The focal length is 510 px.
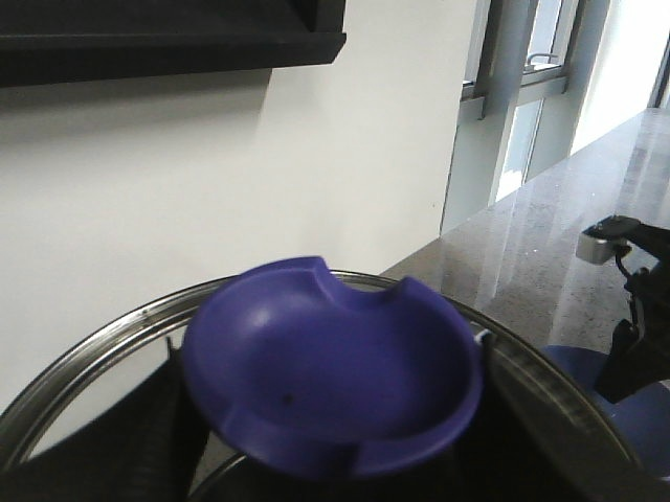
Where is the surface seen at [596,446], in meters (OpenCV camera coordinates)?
(0.037, 0.031, 0.075)

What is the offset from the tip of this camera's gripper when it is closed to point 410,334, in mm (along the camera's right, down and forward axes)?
(18, -9, 2)

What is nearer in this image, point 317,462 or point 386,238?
point 317,462

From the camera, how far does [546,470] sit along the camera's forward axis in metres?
0.085

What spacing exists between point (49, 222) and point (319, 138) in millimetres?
261

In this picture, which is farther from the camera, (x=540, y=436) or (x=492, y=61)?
(x=492, y=61)

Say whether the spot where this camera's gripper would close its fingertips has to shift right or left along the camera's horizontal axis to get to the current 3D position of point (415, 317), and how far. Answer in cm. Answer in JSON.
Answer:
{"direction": "right", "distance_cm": 1.9}

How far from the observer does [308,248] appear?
1.817 feet

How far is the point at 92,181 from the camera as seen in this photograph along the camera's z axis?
1.116 ft

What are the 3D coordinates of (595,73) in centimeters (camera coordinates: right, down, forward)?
(105.4, -63.6, 211.6)

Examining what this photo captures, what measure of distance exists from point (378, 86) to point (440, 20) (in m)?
0.134

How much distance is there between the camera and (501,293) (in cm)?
67.4

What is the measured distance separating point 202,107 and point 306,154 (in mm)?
134

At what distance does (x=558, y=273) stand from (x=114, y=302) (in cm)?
59.0

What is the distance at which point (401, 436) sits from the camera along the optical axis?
10.1 centimetres

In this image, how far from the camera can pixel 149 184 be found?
374 millimetres

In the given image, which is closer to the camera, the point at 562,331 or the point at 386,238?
the point at 562,331

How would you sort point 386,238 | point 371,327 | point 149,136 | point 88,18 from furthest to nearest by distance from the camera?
point 386,238
point 149,136
point 88,18
point 371,327

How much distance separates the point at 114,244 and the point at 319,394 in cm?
30.1

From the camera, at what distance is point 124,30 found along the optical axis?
264 millimetres

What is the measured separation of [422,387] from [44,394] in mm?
108

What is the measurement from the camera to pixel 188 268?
1.411 feet

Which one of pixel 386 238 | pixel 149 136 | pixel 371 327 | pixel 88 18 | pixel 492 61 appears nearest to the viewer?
pixel 371 327

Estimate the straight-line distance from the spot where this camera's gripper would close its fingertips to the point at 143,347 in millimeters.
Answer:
78

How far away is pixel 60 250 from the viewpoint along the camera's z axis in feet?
1.108

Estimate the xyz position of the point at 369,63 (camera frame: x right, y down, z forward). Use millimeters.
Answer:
(35, -173, 536)

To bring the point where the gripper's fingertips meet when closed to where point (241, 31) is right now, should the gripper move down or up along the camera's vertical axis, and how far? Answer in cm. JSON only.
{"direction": "up", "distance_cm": 15.6}
